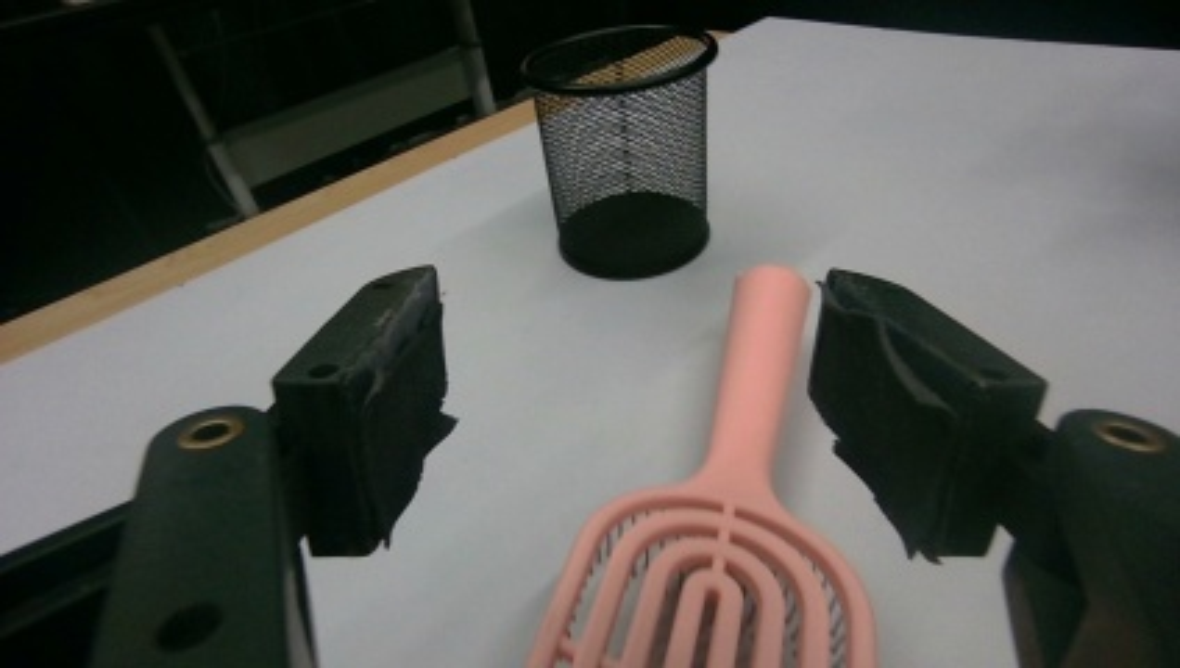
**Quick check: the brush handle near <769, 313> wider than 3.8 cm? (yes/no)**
no

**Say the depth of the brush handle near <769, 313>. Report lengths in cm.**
Around 22.3 cm.

